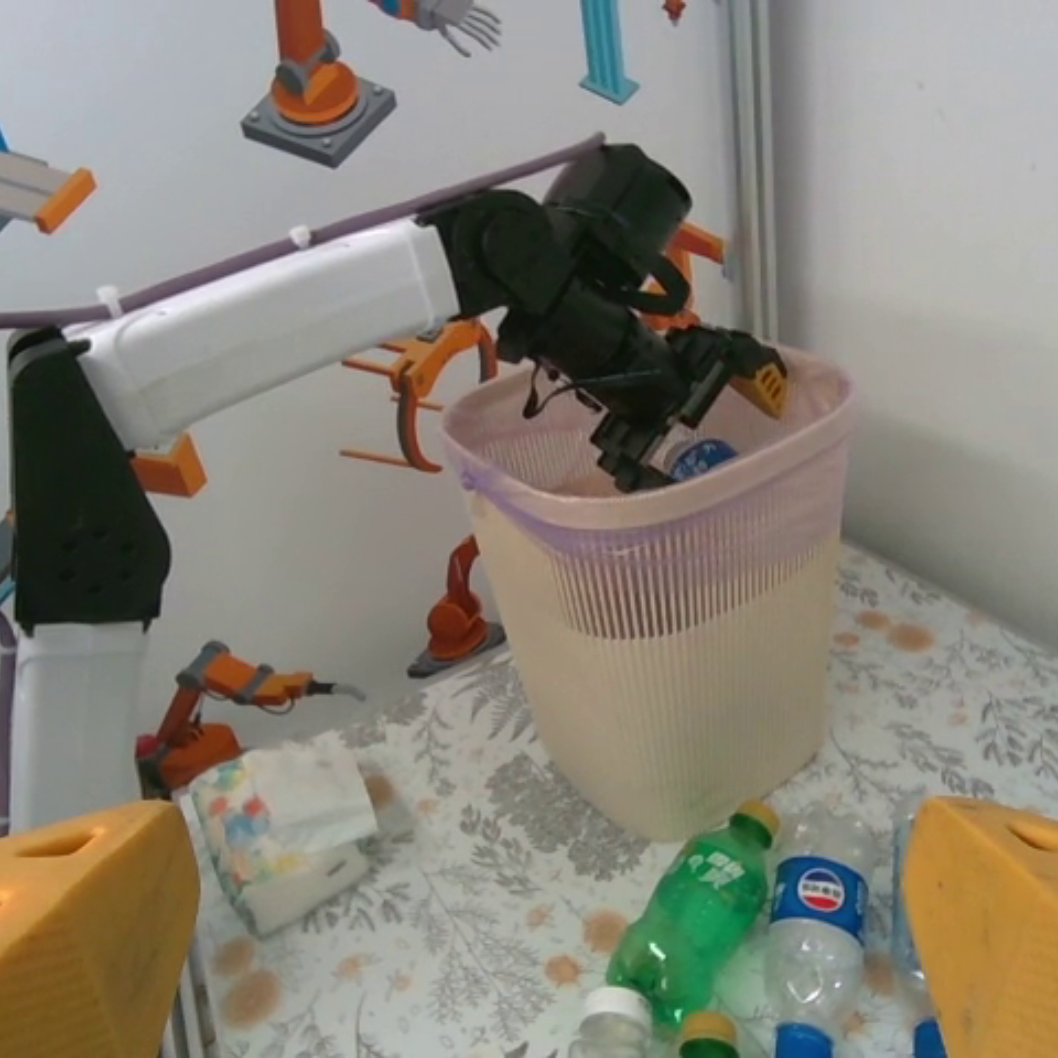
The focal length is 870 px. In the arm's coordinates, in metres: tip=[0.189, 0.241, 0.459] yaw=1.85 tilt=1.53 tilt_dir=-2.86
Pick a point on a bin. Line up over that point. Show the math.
Bin: pixel (666, 611)
Going straight down, the gripper lands: below the picture
Offset right in the picture ~ 0.042 m
Offset up in the picture ~ 0.362 m
Picture right, in the arm's axes = (cos(yaw), sin(yaw)) = (cos(1.85), sin(1.85)) = (-0.276, 0.961)
Picture up, in the arm's axes = (-sin(yaw), cos(yaw)) = (-0.961, -0.276)
Move = offset right * picture right + offset up * picture up = 0.042 * (-0.276, 0.961) + 0.362 * (-0.961, -0.276) = (-0.359, -0.060) m
Target = tip + move = (0.189, 0.241) + (-0.359, -0.060) = (-0.170, 0.181) m
Distance to move = sqrt((-0.359)**2 + (-0.060)**2) = 0.364 m
Already lined up (within 0.02 m)? 0.364 >= 0.02, so no
